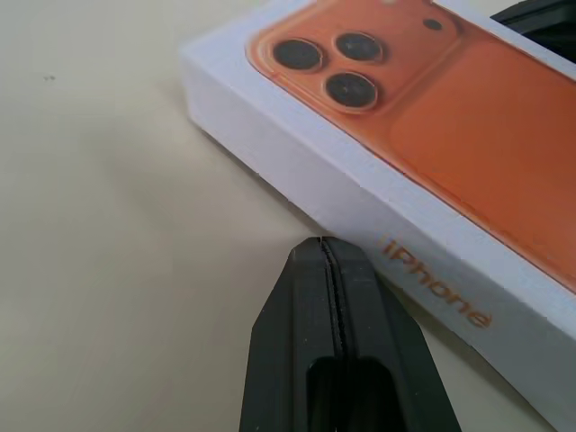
Say the depth of the surface at (373, 115). A rough figure will do.
0.09 m.
Say the depth of the surface at (430, 269). A rough figure will do.
0.08 m.
Say the depth of the surface at (342, 268). A rough figure will do.
0.07 m.
Say the depth of the surface at (202, 202). A rough figure will do.
0.11 m.
Say the depth of the surface at (477, 256). A rough figure will do.
0.07 m.
Say the depth of the surface at (455, 13). A rough figure will do.
0.12 m.
From where this photo was taken, how far away is the surface at (355, 136)? A rough figure will do.
0.09 m.
Between the surface at (373, 115) and the surface at (202, 202), what's the distance? A rough figure will do.
0.05 m.
